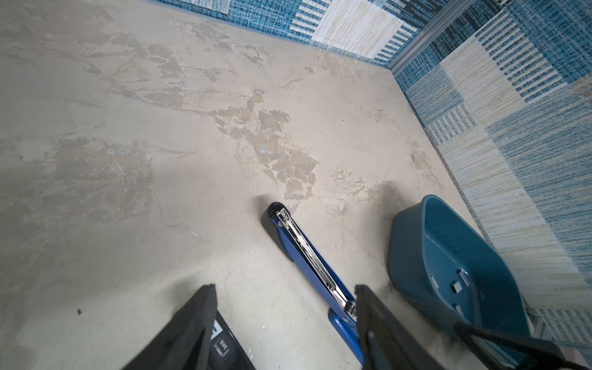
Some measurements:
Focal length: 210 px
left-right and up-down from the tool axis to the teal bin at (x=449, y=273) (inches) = 12 to the right and 9 down
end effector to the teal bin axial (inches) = 8
